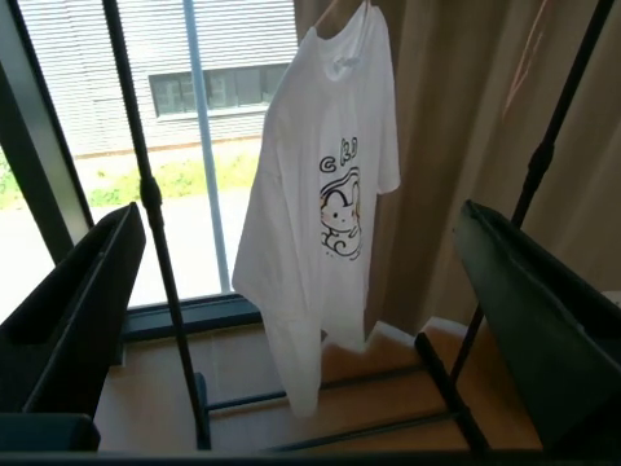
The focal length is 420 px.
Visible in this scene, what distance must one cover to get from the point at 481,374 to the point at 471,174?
694 millimetres

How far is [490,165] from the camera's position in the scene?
112.2 centimetres

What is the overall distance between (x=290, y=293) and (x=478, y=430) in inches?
35.59

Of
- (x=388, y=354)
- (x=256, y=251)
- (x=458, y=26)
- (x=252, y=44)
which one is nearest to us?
(x=256, y=251)

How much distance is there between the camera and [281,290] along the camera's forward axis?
60.6 centimetres

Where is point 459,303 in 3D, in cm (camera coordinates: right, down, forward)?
(48.9, 23.3, 146.0)

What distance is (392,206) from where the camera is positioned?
3.671 feet

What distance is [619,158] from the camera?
3.759ft

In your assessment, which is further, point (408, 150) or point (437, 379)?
point (437, 379)

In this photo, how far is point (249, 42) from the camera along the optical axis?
1.143 metres

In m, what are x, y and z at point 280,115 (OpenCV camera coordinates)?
(-0.038, -0.141, 0.508)

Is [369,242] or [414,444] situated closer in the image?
[369,242]

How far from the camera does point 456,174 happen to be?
107.3 centimetres

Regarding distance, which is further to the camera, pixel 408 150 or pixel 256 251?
pixel 408 150

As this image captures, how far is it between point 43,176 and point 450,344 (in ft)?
4.322

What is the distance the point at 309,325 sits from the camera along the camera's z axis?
2.594 ft

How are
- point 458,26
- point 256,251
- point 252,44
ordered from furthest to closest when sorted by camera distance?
point 252,44
point 458,26
point 256,251

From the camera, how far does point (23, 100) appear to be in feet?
2.768

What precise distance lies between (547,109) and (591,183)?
0.288 m

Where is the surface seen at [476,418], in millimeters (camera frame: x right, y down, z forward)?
(478, 539, 1279)

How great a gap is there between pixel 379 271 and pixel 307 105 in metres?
0.786

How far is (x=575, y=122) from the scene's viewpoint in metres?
1.074

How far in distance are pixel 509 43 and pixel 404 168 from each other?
0.329 m
